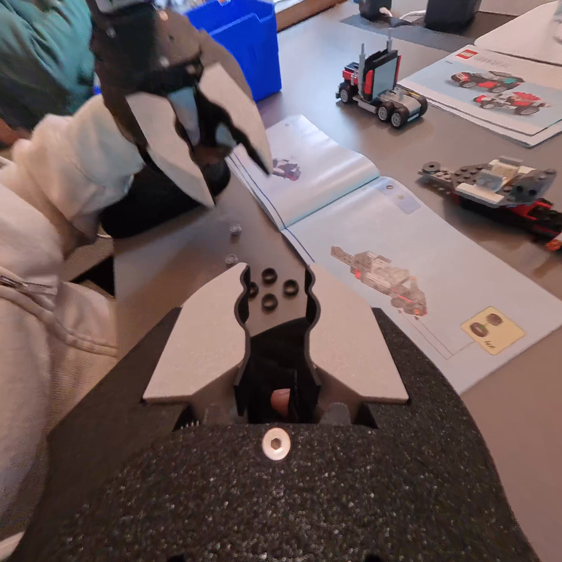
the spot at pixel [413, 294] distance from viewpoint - 7.4 in
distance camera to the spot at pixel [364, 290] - 7.8 in
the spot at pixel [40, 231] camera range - 8.1 in
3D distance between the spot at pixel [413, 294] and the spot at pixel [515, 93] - 11.8 in
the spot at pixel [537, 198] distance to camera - 6.9 in
